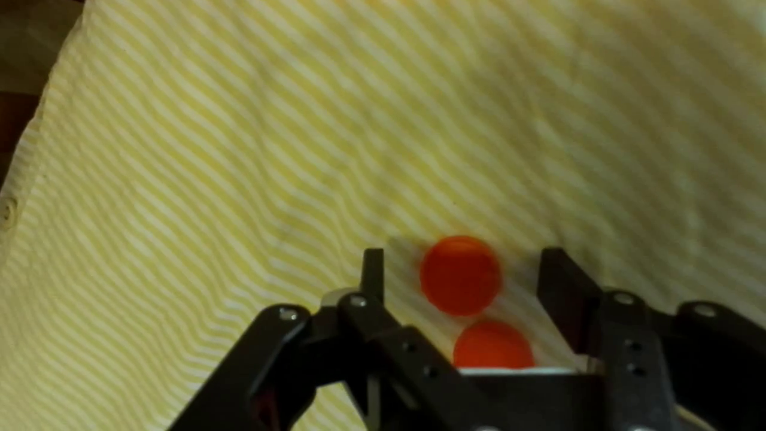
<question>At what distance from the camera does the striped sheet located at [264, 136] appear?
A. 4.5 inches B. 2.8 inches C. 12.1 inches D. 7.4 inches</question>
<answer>D</answer>
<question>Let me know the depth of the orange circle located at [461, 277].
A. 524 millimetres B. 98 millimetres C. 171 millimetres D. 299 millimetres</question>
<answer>C</answer>
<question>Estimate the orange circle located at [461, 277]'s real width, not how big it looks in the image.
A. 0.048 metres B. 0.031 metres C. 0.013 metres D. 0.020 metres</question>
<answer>B</answer>
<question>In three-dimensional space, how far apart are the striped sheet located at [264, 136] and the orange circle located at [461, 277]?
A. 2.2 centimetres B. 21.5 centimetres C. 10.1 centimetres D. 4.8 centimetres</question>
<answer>C</answer>
